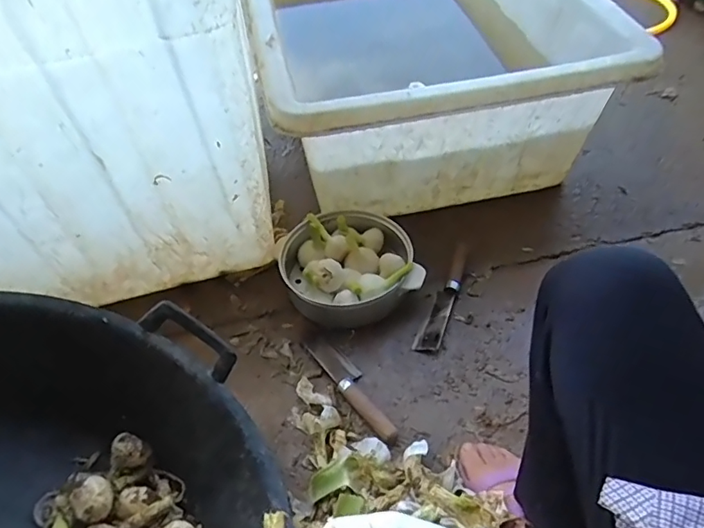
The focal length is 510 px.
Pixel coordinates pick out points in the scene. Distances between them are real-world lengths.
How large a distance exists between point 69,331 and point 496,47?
99.7cm

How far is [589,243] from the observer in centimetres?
95.4

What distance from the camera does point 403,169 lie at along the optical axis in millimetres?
910

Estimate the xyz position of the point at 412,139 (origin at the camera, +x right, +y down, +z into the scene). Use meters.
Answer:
(0.098, -0.204, 0.827)

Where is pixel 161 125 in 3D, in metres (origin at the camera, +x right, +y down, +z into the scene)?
(-0.257, -0.187, 0.684)

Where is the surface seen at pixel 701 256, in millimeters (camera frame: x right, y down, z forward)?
(639, -14, 927)

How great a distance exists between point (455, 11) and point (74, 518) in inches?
46.24

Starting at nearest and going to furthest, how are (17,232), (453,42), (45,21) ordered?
(45,21), (17,232), (453,42)

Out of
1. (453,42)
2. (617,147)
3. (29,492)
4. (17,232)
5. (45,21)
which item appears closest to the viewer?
(45,21)

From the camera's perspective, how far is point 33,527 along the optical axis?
1.996ft

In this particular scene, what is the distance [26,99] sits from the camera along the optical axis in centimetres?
60.8

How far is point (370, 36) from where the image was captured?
1279mm

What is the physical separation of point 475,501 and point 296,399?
308 mm

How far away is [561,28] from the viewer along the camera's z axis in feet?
2.84

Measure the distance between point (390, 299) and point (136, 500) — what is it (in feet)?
1.52

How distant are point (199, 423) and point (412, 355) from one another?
34.4cm

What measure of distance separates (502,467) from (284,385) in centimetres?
34.9

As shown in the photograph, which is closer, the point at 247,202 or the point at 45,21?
the point at 45,21

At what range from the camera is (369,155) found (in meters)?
0.87

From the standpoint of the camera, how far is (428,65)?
4.065ft

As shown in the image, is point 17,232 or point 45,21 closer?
point 45,21

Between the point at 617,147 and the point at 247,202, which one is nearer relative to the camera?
the point at 247,202

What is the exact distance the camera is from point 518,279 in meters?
0.91
